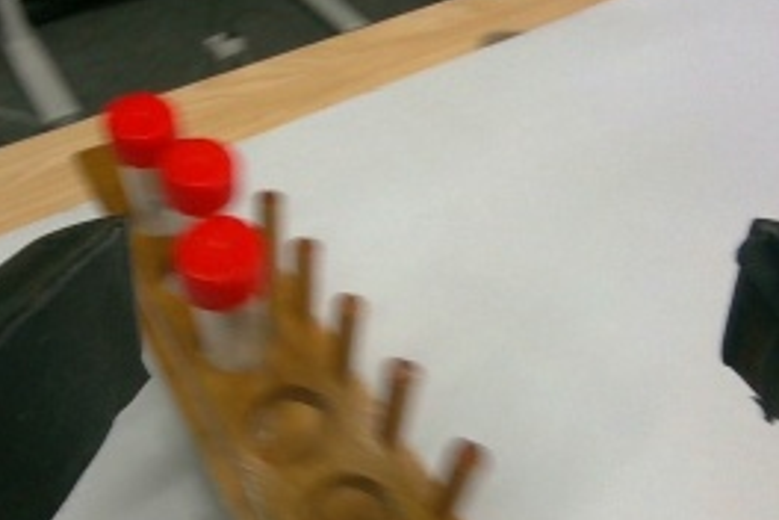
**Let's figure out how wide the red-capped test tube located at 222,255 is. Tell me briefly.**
Probably around 17 mm.

